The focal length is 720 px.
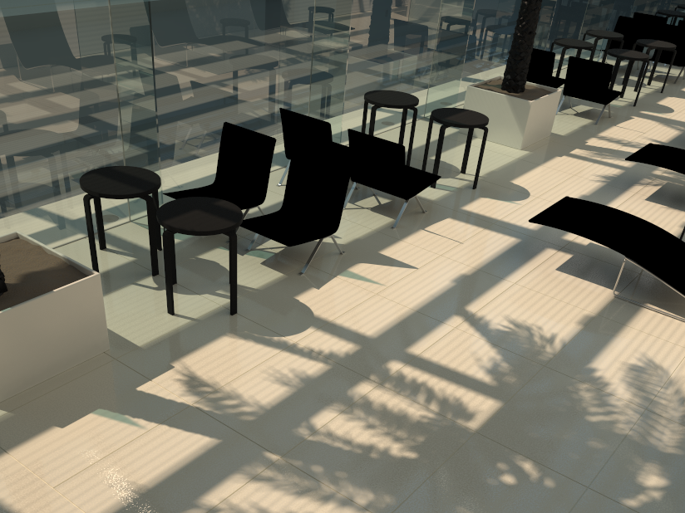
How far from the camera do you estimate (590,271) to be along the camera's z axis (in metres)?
7.43

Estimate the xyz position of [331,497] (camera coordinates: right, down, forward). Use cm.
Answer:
(-6, 145, 423)

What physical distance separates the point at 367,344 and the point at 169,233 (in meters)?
1.78

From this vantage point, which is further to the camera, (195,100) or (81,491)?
(195,100)

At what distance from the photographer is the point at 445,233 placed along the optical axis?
7.96 meters

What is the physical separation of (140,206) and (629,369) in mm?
4790

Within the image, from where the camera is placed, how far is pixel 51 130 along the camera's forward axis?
21.5 feet

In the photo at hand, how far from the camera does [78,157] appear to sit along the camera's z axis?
22.5ft

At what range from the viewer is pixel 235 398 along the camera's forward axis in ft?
16.6

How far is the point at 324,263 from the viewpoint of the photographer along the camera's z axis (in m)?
7.09

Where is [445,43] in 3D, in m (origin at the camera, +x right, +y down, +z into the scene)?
(1.46, -2.95, 11.24)

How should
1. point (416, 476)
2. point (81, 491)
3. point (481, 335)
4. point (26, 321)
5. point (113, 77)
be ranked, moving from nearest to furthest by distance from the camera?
point (81, 491) → point (416, 476) → point (26, 321) → point (481, 335) → point (113, 77)

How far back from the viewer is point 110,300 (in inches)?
241

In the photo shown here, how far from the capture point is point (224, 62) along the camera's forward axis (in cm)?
803

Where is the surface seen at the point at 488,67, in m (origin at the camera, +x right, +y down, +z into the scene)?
(2.40, -3.03, 12.98)

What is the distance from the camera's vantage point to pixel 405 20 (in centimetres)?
1052

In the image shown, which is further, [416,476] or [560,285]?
[560,285]

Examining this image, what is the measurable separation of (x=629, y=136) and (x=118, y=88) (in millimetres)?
8004

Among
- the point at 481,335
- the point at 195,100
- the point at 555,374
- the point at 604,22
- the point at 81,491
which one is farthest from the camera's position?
the point at 604,22

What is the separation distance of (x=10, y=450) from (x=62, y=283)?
4.14ft

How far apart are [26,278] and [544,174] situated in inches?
272

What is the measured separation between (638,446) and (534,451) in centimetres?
77

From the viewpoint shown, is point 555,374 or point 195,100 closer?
point 555,374
